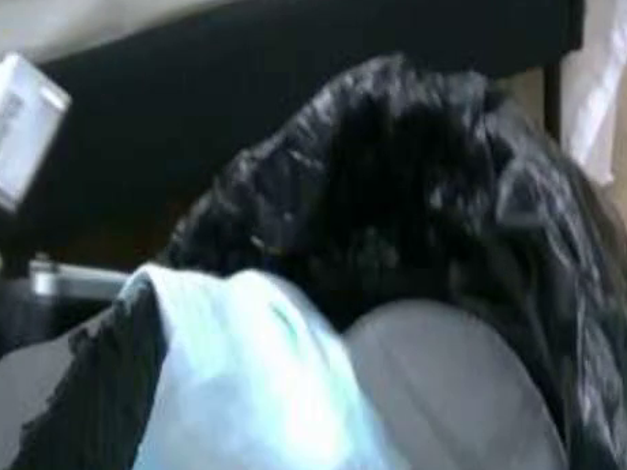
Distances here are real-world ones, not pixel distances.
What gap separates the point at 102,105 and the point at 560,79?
589mm

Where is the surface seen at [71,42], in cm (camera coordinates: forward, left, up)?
(80.0, 26.8, 16.0)

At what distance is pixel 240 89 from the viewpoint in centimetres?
82.9

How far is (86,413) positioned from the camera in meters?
0.097

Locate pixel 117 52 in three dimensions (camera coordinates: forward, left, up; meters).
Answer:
(0.803, 0.219, 0.154)

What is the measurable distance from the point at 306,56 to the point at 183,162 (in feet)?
0.591

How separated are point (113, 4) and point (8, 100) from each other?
20.46 inches

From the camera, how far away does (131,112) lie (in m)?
0.823

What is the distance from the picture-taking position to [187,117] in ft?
2.734

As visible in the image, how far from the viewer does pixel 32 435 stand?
0.282 feet

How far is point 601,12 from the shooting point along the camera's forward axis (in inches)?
33.39

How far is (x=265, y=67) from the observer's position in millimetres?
824

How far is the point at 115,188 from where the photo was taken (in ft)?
2.796

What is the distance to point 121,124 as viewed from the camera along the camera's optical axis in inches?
32.53

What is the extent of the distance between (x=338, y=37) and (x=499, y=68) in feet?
0.702

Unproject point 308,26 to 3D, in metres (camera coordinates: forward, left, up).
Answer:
(0.813, 0.003, 0.185)
